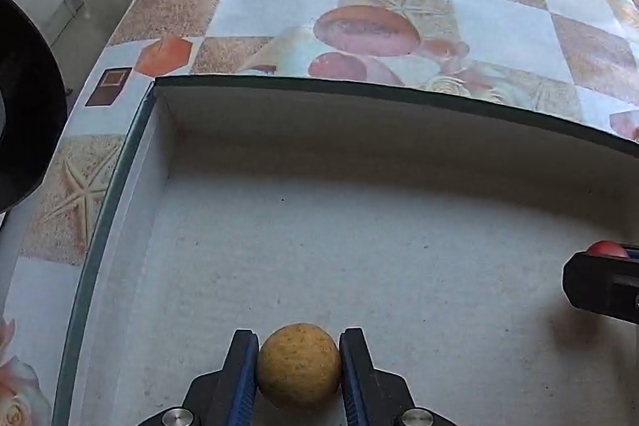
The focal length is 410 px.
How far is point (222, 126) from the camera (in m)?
0.154
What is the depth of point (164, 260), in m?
0.145
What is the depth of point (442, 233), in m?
0.142
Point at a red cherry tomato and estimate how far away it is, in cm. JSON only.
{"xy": [605, 246], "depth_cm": 11.3}
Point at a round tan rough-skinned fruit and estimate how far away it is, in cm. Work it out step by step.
Location: (297, 368)
Opposite edges: (298, 323), (298, 409)
Size in pixels = 409 − 323 = 86 px
Actual size ≈ 2.4 cm
Distance = focal length × actual size ÷ size in pixels = 410 × 2.4 ÷ 86 = 11.4 cm
